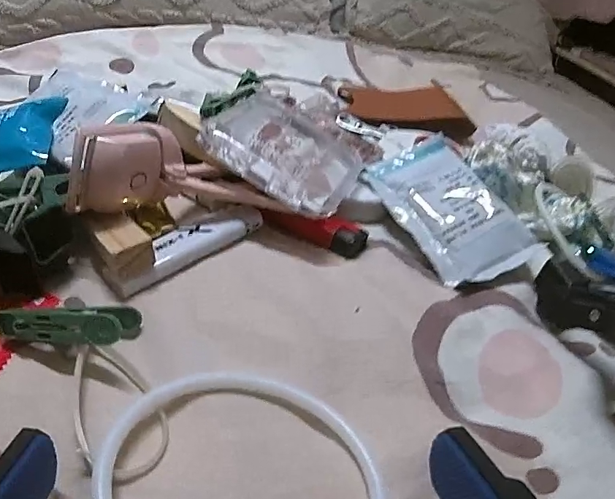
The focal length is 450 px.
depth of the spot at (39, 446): 3.3 inches
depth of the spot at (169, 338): 6.0 inches
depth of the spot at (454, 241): 8.7 inches
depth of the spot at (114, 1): 24.1 inches
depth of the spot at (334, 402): 5.6 inches
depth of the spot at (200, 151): 8.7 inches
